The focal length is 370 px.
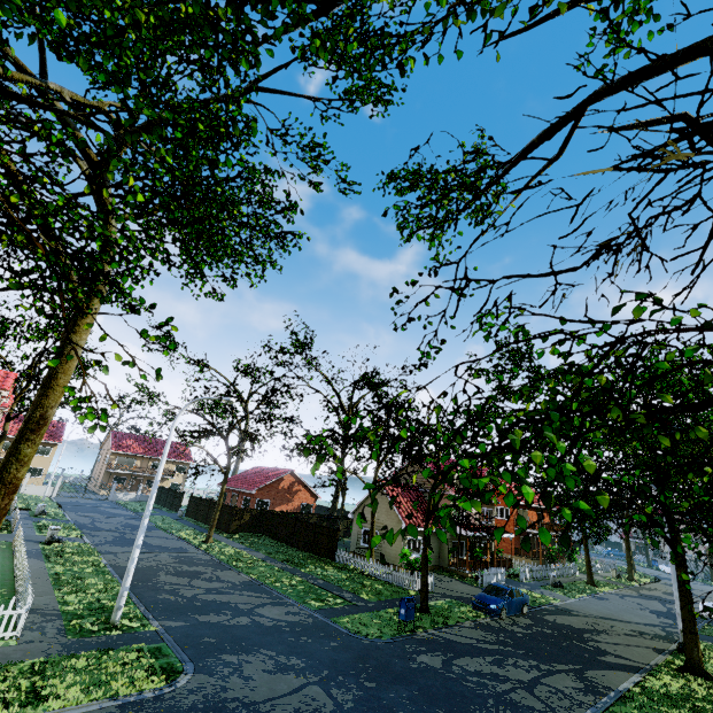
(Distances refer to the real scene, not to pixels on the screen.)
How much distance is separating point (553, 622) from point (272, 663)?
17.8m

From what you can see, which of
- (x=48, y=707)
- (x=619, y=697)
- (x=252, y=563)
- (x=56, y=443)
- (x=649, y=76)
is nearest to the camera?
(x=649, y=76)

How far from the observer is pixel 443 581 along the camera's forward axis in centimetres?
2750

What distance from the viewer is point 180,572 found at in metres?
21.3

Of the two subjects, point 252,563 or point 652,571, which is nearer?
point 252,563

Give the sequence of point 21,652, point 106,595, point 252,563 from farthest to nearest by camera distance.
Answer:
point 252,563, point 106,595, point 21,652

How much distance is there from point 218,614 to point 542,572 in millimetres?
31798

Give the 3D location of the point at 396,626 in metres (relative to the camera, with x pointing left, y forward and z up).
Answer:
(-1.87, 17.17, -12.51)

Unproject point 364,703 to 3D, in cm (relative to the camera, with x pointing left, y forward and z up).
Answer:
(-23, 1070, -1000)

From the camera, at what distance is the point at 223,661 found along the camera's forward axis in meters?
11.9

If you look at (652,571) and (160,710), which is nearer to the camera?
(160,710)

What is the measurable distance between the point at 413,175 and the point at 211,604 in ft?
64.9

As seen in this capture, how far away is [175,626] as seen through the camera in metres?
14.1

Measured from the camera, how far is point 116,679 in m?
10.1

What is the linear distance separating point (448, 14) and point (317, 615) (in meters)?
21.0

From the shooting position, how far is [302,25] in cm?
574

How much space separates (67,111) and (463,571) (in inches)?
1397

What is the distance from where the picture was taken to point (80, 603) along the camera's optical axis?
585 inches

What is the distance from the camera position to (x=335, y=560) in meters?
29.8

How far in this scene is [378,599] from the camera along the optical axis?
2090 centimetres

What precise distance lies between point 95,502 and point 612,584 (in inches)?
2386

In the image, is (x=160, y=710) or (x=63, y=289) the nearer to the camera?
(x=160, y=710)

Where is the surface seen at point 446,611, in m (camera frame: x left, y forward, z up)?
(-4.95, 20.45, -14.08)
